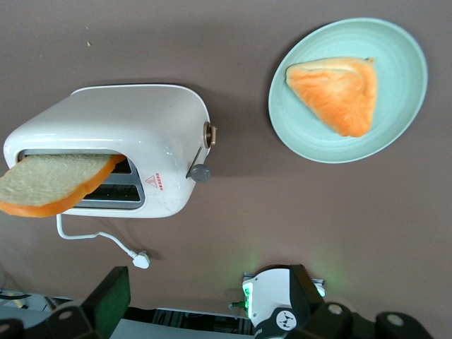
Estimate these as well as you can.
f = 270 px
Up or down from the gripper's aim in the wrist cam: how far to the orange-crusted slice at (44, 185)?
up: 2.2 cm
Which direction and how far sideways to align the fingertips with the orange-crusted slice at (44, 185)?
left: 17.8 cm
Where along the depth axis is the orange-crusted slice at (44, 185), counting from the camera?
~27.3 cm
